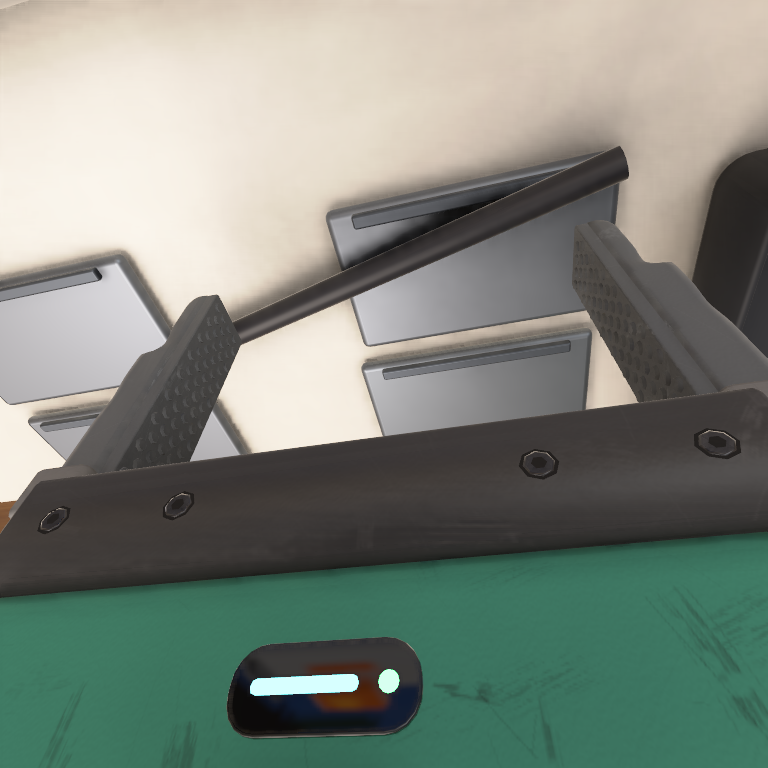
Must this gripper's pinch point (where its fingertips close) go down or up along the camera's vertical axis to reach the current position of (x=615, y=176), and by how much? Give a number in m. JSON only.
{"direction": "up", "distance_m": 0.031}

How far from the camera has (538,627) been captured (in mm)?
44

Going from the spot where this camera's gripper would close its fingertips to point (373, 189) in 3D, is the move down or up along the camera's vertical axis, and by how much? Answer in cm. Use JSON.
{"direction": "up", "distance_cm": 3.7}

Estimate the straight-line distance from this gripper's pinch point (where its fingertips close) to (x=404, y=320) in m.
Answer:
0.041

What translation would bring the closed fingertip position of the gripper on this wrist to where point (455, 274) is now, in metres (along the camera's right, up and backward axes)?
(0.024, 0.011, -0.027)

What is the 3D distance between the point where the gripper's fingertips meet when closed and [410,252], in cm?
1.8

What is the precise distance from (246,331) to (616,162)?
138 mm

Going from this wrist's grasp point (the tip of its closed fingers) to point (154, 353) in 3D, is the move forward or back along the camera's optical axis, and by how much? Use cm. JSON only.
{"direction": "back", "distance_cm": 2.1}

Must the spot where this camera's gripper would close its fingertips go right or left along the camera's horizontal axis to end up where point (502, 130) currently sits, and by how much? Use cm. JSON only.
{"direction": "right", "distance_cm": 3.5}

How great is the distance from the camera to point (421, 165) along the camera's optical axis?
15.7 cm

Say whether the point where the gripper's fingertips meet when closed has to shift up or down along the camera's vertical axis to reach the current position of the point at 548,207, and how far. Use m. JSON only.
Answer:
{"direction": "up", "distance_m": 0.024}

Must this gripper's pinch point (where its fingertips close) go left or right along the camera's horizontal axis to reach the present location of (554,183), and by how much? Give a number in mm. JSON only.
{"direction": "right", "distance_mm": 49}

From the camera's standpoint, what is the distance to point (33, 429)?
0.247m

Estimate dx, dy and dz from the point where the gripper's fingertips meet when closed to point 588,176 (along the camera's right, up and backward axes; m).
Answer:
(0.058, 0.031, 0.011)

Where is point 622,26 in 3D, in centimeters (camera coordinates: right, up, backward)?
(6.7, 10.1, -13.2)

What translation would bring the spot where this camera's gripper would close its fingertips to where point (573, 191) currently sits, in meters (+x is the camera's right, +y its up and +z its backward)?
(0.055, 0.028, 0.008)

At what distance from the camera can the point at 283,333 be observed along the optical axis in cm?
20.3

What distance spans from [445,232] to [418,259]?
0.041 feet

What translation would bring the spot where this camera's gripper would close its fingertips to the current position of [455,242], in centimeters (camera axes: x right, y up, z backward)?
(2.1, 1.6, -0.5)
